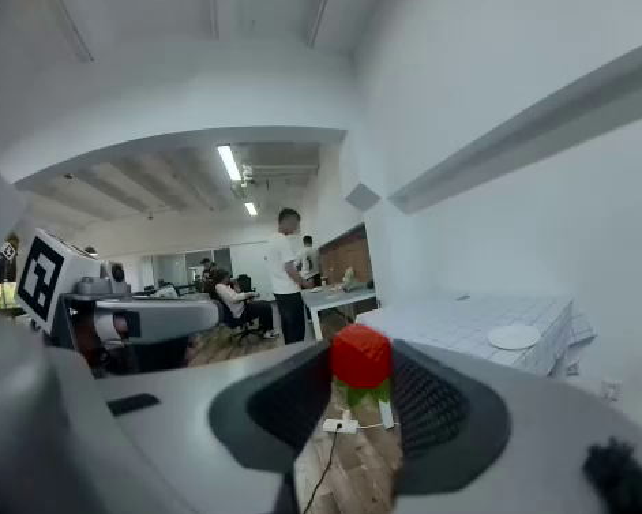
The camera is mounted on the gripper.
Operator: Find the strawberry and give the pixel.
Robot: (361,356)
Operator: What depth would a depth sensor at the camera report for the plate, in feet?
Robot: 1.3
